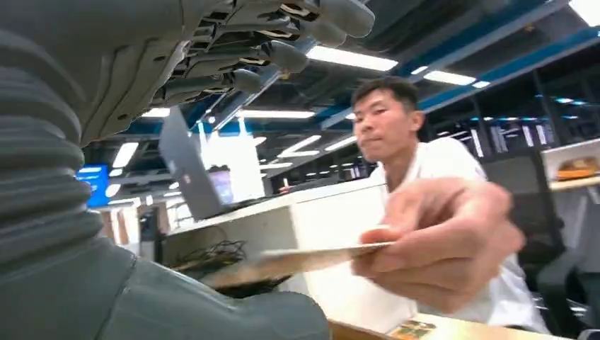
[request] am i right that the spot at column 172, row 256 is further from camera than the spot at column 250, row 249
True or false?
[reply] true
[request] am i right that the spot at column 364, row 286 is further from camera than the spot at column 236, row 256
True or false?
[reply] false
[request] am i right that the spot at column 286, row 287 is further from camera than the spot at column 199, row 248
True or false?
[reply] false
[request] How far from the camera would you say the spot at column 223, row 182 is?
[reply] It's roughly 96.9 centimetres from the lens.
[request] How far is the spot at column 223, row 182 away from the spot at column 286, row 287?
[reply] Somewhere around 40.0 centimetres.
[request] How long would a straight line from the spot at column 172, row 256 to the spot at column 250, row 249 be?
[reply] I'd say 36.2 centimetres.
